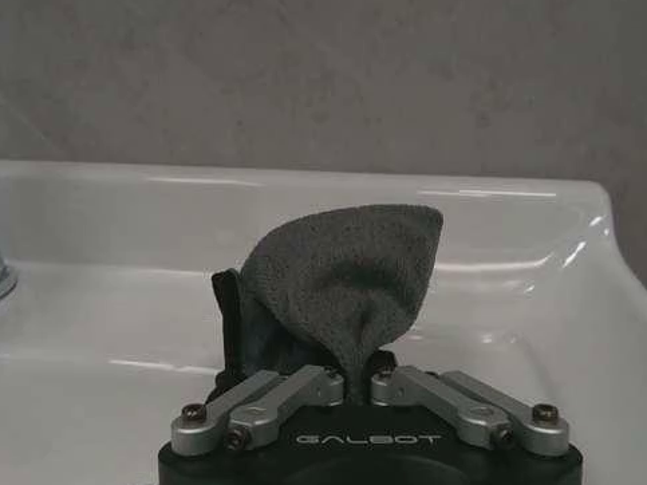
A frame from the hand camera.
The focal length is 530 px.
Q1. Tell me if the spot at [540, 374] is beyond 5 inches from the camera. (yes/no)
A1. Yes

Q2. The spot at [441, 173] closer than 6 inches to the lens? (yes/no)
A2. No

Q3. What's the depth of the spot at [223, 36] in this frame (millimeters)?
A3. Its depth is about 313 millimeters.

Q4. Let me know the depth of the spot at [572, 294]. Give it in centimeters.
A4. Somewhere near 28.8 centimeters.

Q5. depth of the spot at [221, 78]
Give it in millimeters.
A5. The camera is 325 millimeters from the spot at [221, 78].

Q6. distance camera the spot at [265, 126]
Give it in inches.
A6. Approximately 13.2 inches.

